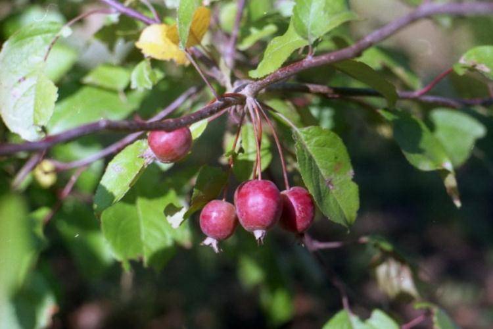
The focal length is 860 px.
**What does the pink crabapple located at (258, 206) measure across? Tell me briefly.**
Maybe 0.8 inches.

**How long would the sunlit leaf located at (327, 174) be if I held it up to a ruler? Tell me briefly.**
Around 2.1 inches, longest side.

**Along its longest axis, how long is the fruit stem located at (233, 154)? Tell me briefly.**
Estimated 1.9 inches.

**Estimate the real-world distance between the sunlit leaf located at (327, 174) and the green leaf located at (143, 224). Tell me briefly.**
Close to 5.9 inches.

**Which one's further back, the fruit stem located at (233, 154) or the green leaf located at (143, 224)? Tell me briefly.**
Farther: the green leaf

